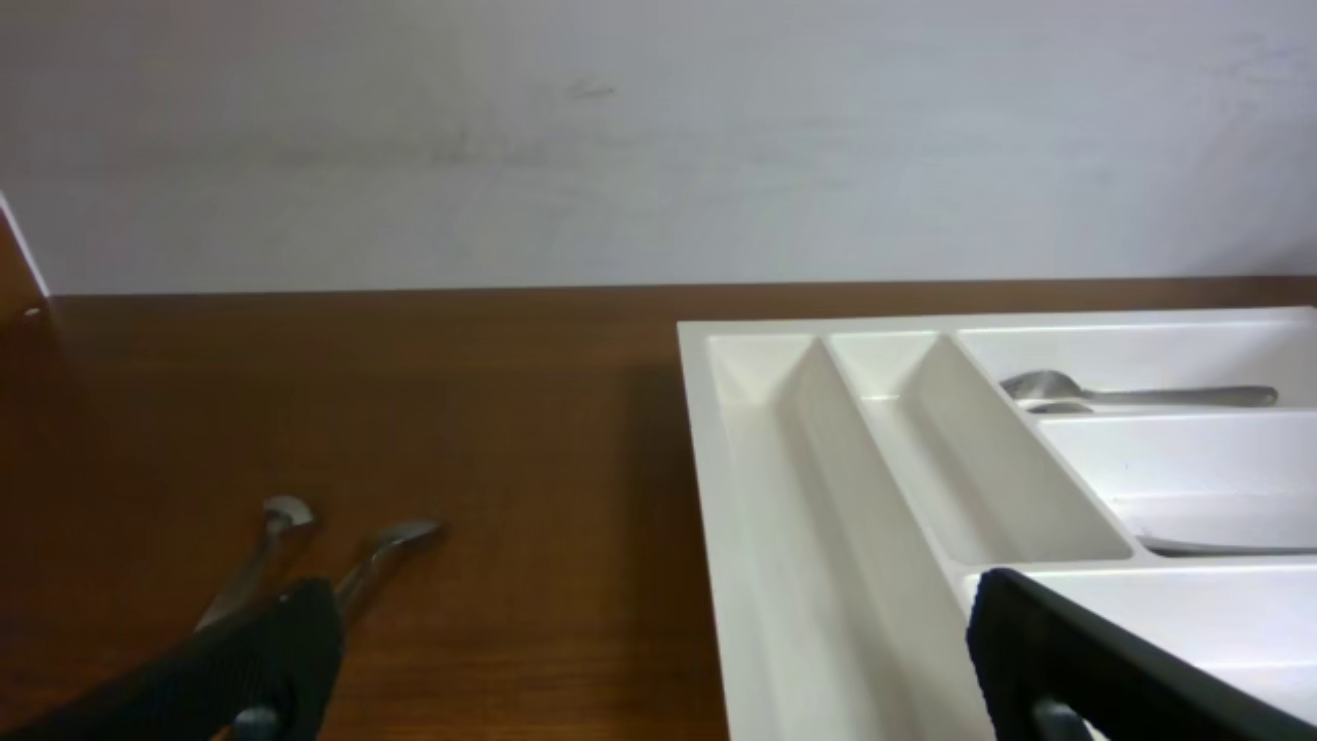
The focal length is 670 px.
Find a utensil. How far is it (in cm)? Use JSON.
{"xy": [291, 515], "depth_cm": 35.1}
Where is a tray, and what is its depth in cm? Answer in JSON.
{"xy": [890, 484], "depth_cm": 30.9}
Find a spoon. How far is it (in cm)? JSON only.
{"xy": [408, 534], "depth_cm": 34.0}
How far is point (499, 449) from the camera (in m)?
0.407
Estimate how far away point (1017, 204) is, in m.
0.594
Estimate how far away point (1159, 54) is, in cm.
54.1
